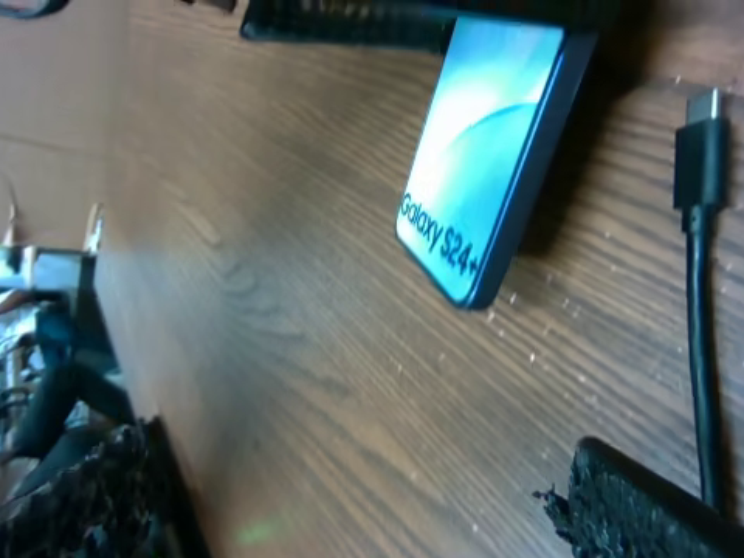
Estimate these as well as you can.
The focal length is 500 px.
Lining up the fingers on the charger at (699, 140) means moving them 8 cm to the right and 5 cm up.
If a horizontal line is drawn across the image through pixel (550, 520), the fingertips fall above it.
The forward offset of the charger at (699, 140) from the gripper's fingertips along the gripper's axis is 5 cm.
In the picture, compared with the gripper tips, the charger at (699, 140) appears higher.
